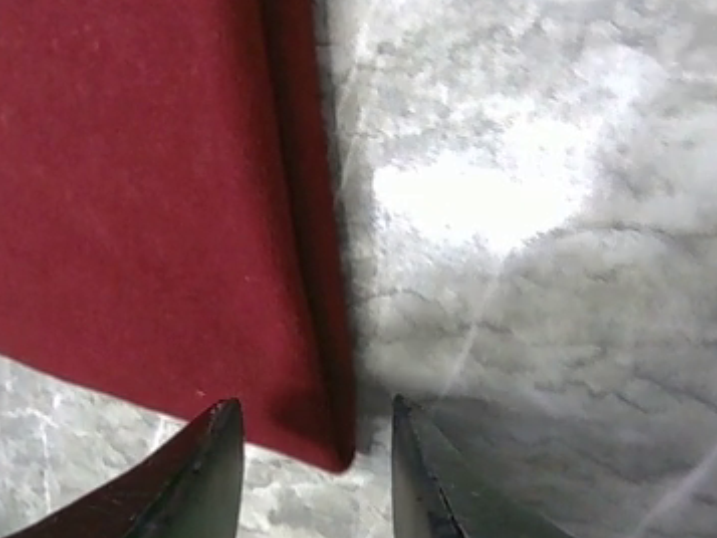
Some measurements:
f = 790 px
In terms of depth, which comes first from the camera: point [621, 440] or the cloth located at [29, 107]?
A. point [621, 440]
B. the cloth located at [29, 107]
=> A
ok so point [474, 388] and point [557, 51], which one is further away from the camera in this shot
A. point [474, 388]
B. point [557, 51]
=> A
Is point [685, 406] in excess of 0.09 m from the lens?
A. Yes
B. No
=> A
